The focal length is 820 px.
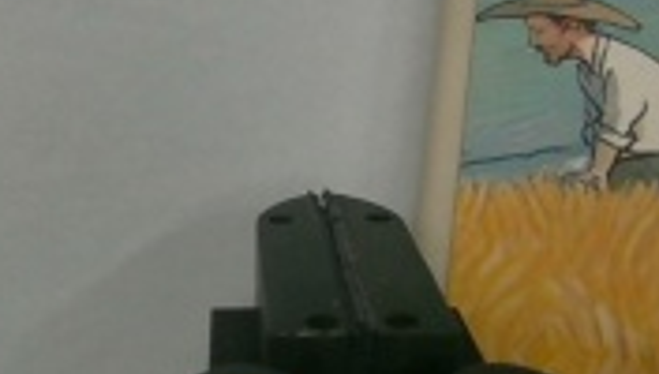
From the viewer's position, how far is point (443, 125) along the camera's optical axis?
122 mm

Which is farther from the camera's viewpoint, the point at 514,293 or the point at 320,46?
the point at 320,46

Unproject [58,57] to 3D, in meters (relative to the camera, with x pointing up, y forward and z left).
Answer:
(0.020, 0.123, 0.042)

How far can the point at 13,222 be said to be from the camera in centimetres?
11.6

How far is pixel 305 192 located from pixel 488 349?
0.036m

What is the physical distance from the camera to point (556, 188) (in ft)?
0.396

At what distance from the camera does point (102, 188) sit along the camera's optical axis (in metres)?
0.118

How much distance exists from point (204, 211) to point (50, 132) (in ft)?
0.088

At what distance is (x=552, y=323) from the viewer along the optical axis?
0.102m

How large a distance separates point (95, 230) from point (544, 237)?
65 millimetres

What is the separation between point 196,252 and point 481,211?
41mm

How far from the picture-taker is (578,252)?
118mm

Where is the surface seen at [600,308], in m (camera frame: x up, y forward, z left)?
(-0.016, 0.112, -0.036)

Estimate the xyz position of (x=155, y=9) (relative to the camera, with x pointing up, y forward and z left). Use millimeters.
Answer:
(28, 126, 28)

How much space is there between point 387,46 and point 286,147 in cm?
2.2

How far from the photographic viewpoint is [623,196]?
0.396ft

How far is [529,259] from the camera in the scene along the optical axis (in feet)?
0.371

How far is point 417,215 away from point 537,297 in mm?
20

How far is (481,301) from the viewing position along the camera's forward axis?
101 millimetres
